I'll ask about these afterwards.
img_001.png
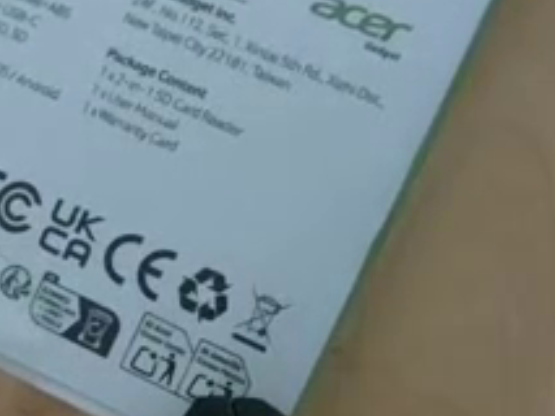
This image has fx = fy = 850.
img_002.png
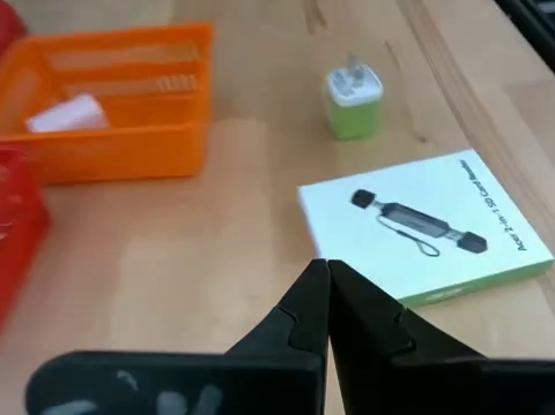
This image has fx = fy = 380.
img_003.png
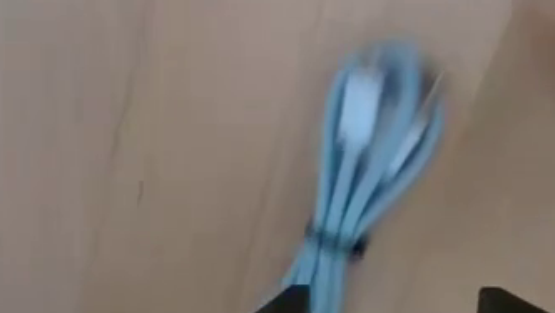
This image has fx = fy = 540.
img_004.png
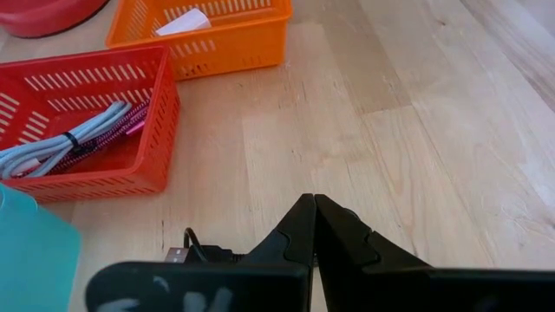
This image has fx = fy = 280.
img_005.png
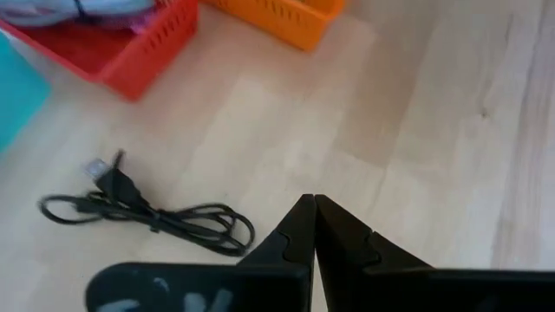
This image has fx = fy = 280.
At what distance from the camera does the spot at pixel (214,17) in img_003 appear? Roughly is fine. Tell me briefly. That's 16 centimeters.
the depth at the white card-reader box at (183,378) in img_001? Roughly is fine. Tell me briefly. That's 11 centimeters.
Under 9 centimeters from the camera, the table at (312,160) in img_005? no
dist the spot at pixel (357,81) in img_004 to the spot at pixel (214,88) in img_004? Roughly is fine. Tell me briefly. roughly 13 centimeters
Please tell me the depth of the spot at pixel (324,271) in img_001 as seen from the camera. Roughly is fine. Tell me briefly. Around 11 centimeters.
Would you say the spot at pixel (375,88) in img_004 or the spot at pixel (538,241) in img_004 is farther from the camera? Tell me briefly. The spot at pixel (375,88) in img_004, I'd say.
